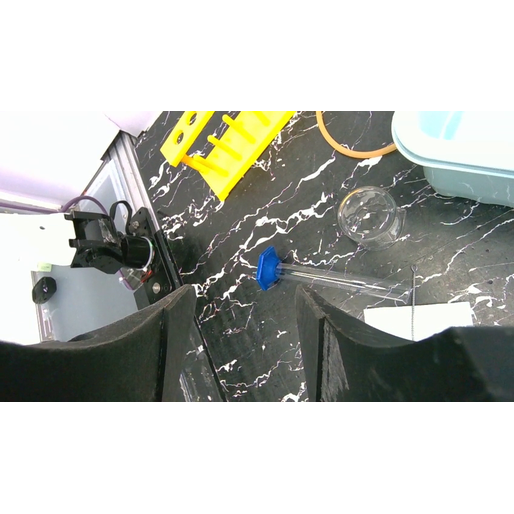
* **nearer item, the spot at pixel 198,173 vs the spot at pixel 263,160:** the spot at pixel 263,160
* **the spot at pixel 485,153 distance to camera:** 14.1 centimetres
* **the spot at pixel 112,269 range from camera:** 44.0 centimetres
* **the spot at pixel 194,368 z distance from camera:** 43.3 centimetres
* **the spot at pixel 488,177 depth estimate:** 17.1 centimetres
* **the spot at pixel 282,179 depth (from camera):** 37.5 centimetres
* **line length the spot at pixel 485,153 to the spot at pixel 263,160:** 29.5 centimetres
